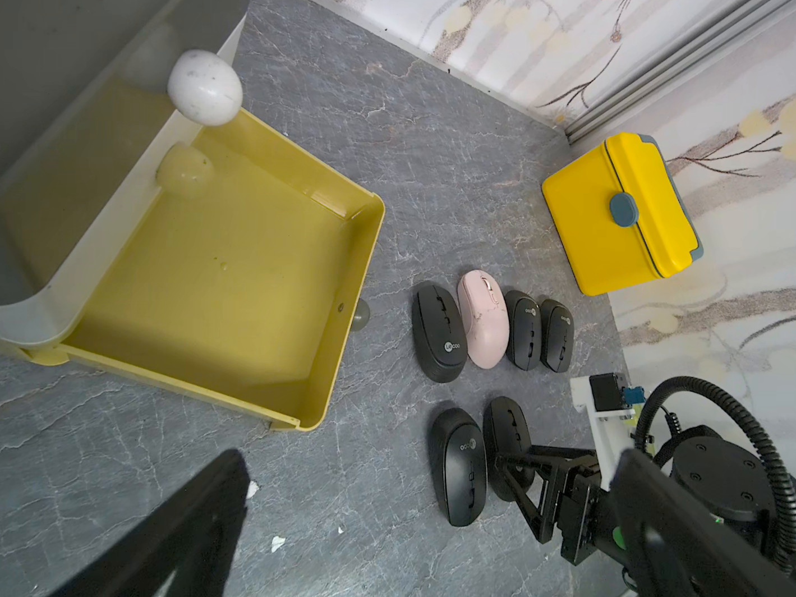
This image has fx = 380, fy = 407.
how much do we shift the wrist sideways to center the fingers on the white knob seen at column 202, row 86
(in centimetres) About 8.9 cm to the left, I think.
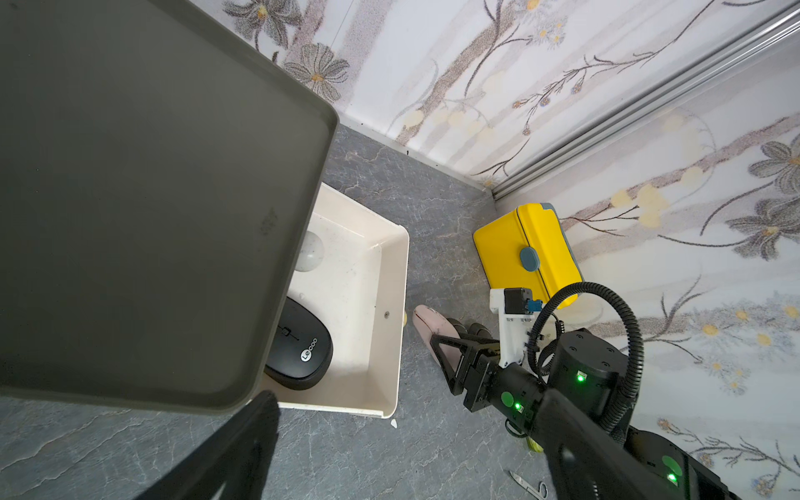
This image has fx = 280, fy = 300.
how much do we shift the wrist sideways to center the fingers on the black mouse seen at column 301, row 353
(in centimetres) About 9.2 cm to the left, I think.
